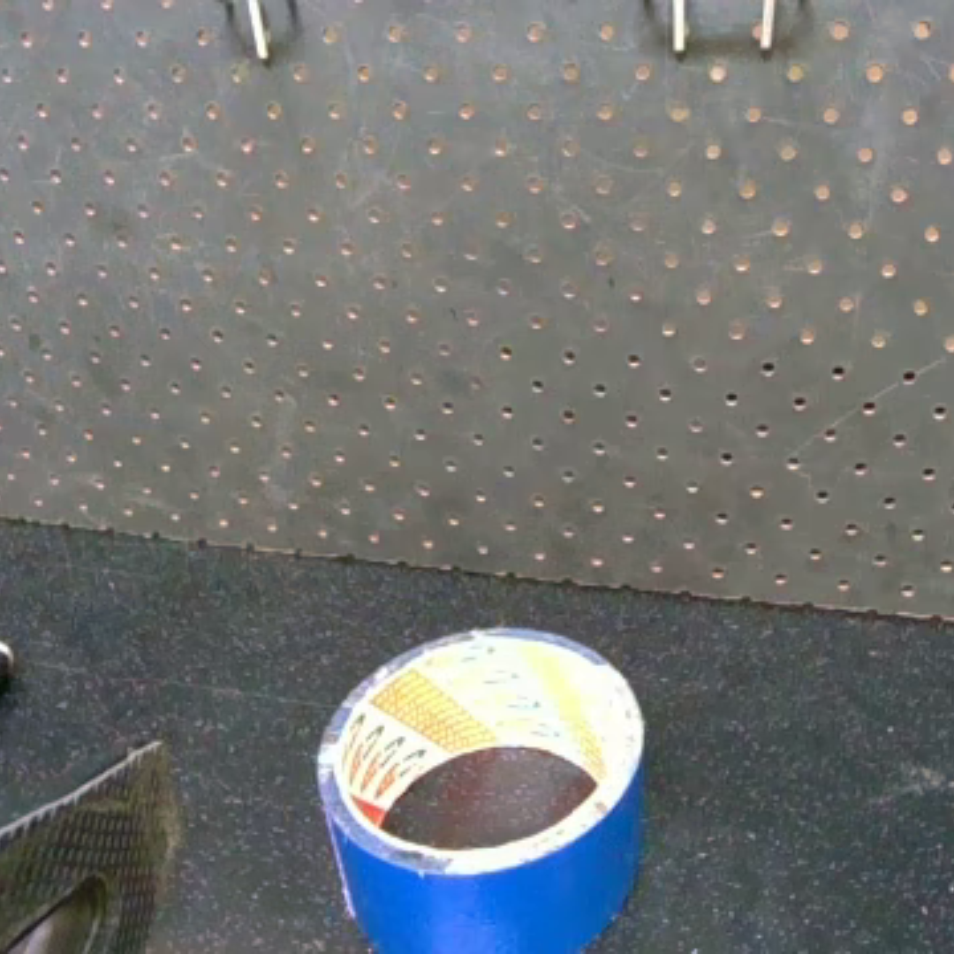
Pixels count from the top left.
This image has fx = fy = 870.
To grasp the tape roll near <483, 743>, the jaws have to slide left.
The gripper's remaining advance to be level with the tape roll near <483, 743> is 13 cm.
